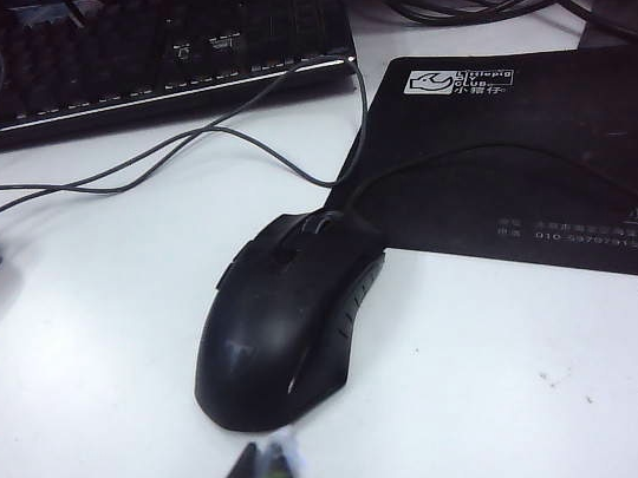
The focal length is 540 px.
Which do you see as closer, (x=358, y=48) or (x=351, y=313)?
(x=351, y=313)

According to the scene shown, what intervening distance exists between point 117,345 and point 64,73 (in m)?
0.24

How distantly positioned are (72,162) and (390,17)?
0.30m

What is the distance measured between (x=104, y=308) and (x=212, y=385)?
0.320ft

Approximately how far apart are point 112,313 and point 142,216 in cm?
7.6

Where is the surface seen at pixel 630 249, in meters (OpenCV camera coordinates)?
(0.147, 0.005, 0.256)

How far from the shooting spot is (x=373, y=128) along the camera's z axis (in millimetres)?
362

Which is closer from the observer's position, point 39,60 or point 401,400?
point 401,400

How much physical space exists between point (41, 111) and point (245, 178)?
6.61 inches

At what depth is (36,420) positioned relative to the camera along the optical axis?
23.3cm

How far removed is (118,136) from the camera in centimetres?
40.3

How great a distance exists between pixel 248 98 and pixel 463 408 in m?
0.28

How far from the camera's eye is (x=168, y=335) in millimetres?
257

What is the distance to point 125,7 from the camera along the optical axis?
456 millimetres

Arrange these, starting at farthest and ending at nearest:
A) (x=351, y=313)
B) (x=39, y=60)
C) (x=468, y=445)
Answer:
(x=39, y=60), (x=351, y=313), (x=468, y=445)

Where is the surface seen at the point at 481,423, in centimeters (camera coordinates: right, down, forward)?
(6.2, 7.0, 20.5)

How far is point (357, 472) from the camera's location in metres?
0.20

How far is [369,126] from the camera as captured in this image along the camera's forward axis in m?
0.36

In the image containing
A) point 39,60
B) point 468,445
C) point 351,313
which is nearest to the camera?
point 468,445

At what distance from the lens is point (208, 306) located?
26.8cm

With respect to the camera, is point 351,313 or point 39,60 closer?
point 351,313

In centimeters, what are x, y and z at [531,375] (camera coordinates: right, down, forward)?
(8.5, 5.5, 21.7)

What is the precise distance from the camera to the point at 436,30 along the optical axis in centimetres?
45.3
